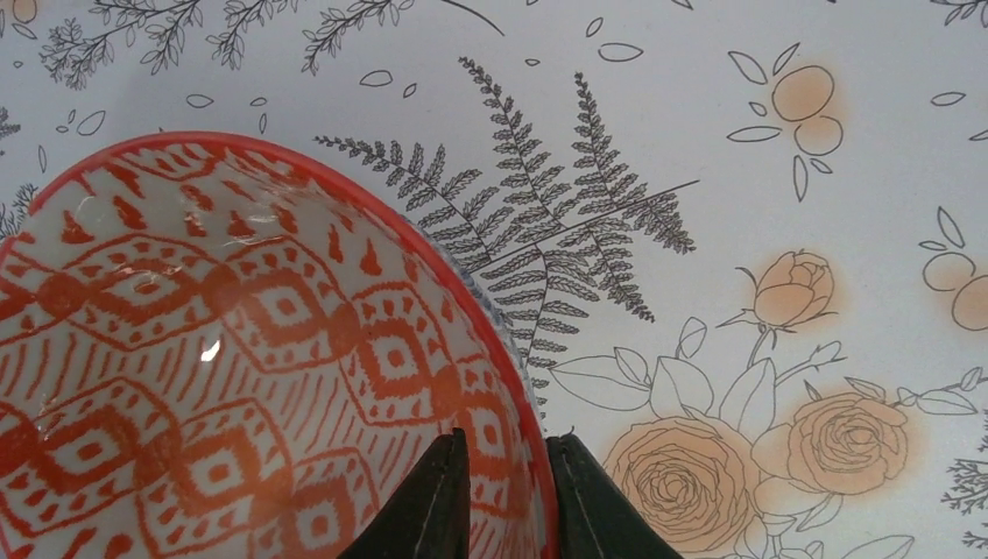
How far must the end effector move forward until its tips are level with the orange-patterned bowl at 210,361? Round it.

3 cm

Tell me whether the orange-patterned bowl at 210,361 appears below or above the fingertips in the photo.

Above

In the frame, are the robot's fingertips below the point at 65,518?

No

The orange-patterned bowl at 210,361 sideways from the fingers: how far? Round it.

Left: 7 cm

